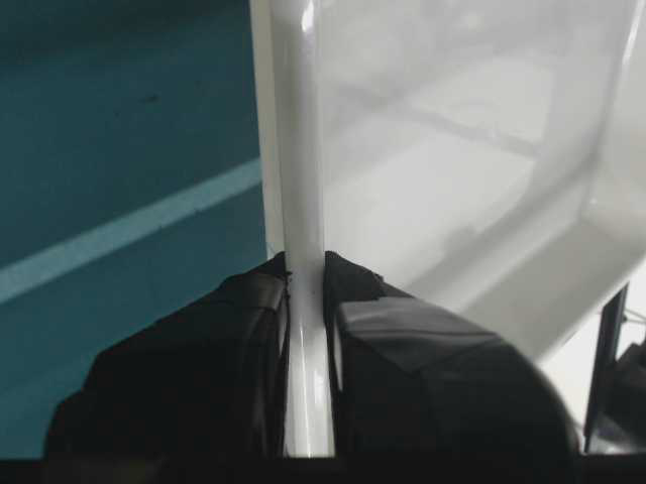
I want the depth gap: how far behind the point at (47, 58) is the point at (157, 229), in cm? Format: JSON
=> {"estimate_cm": 4.7}
From where this photo was taken, how far away is the point at (123, 48), in cm? Format: JSON
=> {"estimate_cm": 22.8}
Give the depth of the point at (55, 79) relative to the camera. [cm] Format: JSON
=> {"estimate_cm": 21.9}
Compute the depth of the point at (227, 30) in camera coordinates. [cm] Format: JSON
=> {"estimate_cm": 25.1}
At what distance from the camera does the point at (66, 108) appear, in cm? Format: JSON
=> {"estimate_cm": 22.4}
How far do you reckon the point at (66, 108) is from the point at (47, 58), in cm? Format: JSON
=> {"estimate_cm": 1.8}
Distance between the point at (55, 79) and the point at (157, 229) please
[cm] Format: JSON
=> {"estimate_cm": 7.1}
